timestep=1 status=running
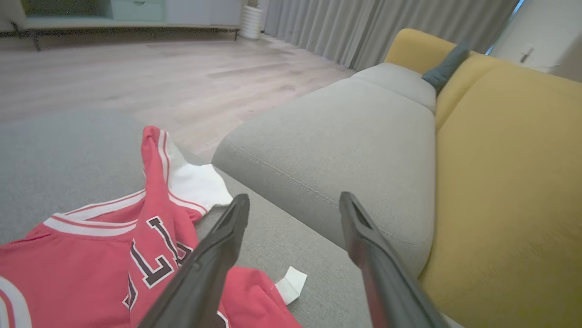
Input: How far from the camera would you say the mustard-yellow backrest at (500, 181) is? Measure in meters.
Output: 0.40
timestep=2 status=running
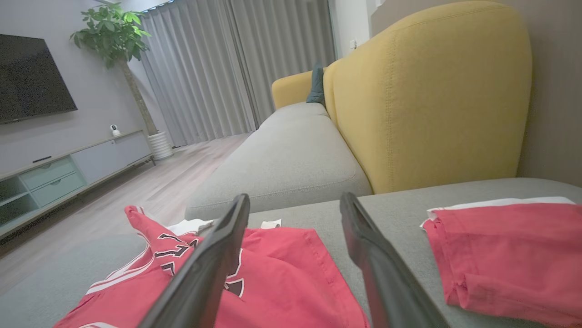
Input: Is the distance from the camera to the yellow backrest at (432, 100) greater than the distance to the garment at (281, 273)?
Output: yes
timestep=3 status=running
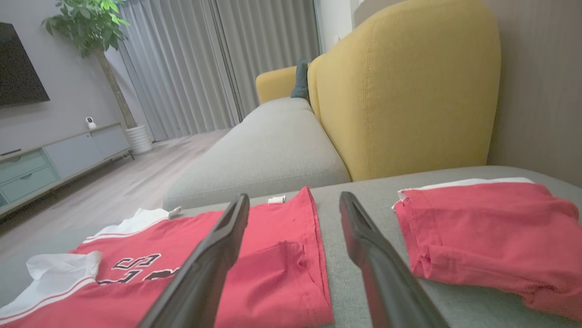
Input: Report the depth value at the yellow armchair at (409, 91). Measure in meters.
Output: 0.45
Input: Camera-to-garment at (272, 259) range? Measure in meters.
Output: 0.23
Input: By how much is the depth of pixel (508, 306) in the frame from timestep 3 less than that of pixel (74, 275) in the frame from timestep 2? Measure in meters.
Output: 0.22
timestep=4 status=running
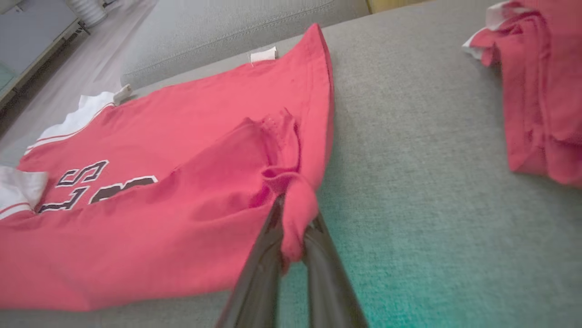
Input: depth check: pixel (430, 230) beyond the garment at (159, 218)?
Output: no
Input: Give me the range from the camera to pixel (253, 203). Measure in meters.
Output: 0.13
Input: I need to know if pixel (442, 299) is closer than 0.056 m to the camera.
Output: no
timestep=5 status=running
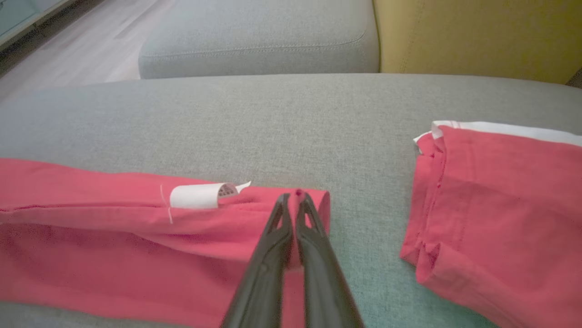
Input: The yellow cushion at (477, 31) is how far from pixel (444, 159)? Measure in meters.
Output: 0.31
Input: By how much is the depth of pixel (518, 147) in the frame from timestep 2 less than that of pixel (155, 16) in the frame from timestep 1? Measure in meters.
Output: 1.37
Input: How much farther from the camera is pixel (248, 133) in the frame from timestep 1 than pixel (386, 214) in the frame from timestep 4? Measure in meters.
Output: 0.45
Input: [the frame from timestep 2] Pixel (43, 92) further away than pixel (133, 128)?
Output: no
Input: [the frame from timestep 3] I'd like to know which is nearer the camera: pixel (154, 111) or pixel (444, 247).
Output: pixel (444, 247)
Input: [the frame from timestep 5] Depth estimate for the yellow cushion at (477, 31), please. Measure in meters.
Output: 0.31
